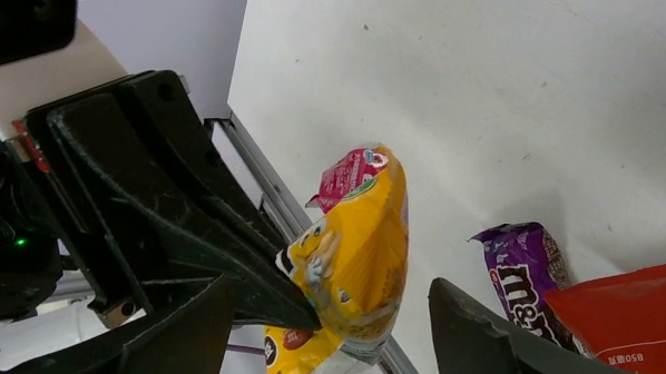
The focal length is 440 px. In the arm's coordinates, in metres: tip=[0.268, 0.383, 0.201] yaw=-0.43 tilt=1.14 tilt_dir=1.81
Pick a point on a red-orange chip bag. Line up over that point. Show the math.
Red-orange chip bag: pixel (640, 321)
Spot straight below the gripper: (331, 287)
Gap right in the picture ≈ 0.057 m
Gap up in the picture ≈ -0.017 m
Picture right, in the arm's axes = (cos(yaw), sin(yaw)) = (cos(-0.43), sin(-0.43)) = (0.909, -0.417)
Picture up, in the arm's axes = (-sin(yaw), cos(yaw)) = (0.417, 0.909)
Move = gap right × picture right + gap up × picture up = 0.057 × (0.909, -0.417) + (-0.017) × (0.417, 0.909) = (0.045, -0.039) m
New position = tip + move = (0.268, 0.383) + (0.045, -0.039) = (0.313, 0.344) m
Distance to move = √(0.045² + (-0.039)²) = 0.060 m
Lined up already (within 0.02 m)? 0.060 ≥ 0.02, so no
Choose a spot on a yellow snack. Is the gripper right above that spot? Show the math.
Yellow snack: pixel (348, 261)
Spot straight below the gripper: (331, 287)
Gap right in the picture ≈ 0.024 m
Gap up in the picture ≈ 0.013 m
Picture right, in the arm's axes = (cos(yaw), sin(yaw)) = (cos(-0.43), sin(-0.43)) = (0.909, -0.417)
Picture up, in the arm's axes = (-sin(yaw), cos(yaw)) = (0.417, 0.909)
Move = gap right × picture right + gap up × picture up = 0.024 × (0.909, -0.417) + 0.013 × (0.417, 0.909) = (0.027, 0.002) m
New position = tip + move = (0.268, 0.383) + (0.027, 0.002) = (0.295, 0.385) m
Distance to move = √(0.027² + 0.002²) = 0.027 m
Lined up (within 0.02 m)? 0.027 ≥ 0.02, so no
